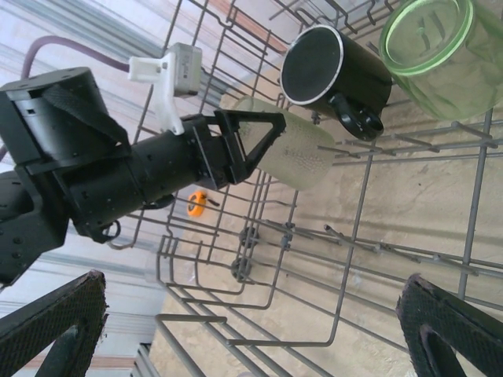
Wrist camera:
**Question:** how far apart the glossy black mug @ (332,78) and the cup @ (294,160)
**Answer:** about 9.9 centimeters

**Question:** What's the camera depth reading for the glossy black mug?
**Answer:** about 28.7 centimeters

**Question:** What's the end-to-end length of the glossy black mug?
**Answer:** about 12.1 centimeters

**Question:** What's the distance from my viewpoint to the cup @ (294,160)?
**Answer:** about 34.9 centimeters

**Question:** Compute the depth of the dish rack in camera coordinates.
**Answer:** about 48.5 centimeters

